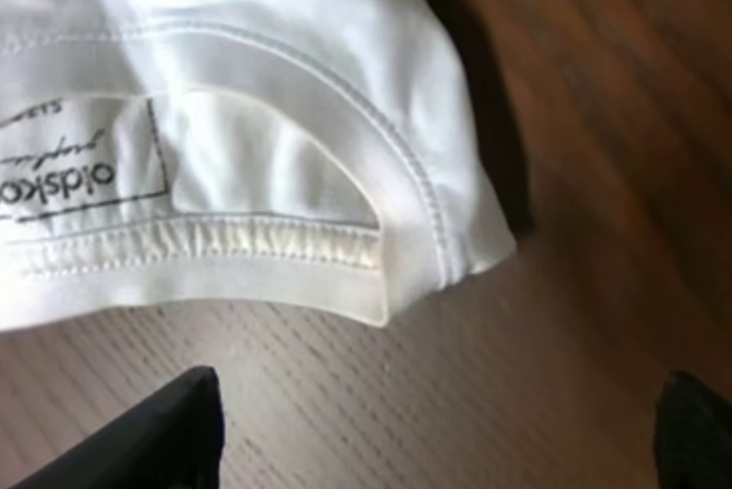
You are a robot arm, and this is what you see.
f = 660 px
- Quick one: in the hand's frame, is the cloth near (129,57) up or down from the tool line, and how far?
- The gripper should go 33 mm up.
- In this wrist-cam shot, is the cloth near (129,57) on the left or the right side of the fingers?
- Looks like left.
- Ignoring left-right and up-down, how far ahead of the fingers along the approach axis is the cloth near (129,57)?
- Approximately 85 mm.
